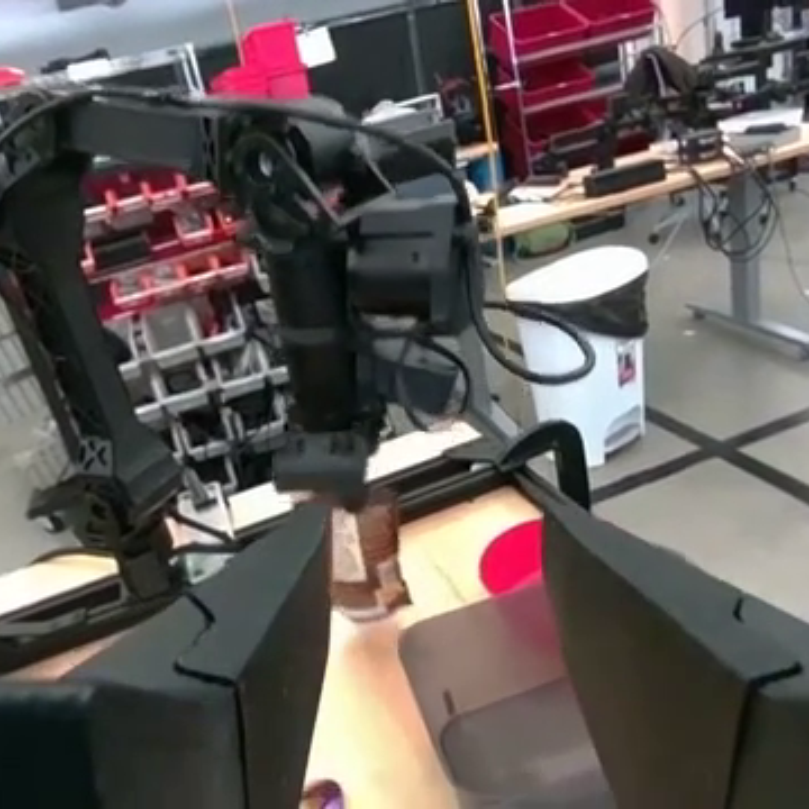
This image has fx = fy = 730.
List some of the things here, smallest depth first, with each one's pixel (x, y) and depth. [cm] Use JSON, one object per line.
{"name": "gray plastic bin", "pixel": [500, 711], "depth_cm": 48.6}
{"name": "wooden desk", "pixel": [371, 738], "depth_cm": 49.5}
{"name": "red bowl", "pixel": [513, 558], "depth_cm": 59.1}
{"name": "red storage bin", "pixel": [273, 48], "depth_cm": 209.1}
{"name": "white trash can", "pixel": [601, 291], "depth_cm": 210.2}
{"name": "metal storage rack", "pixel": [558, 61], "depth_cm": 486.1}
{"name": "red storage bin", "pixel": [551, 82], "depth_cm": 488.8}

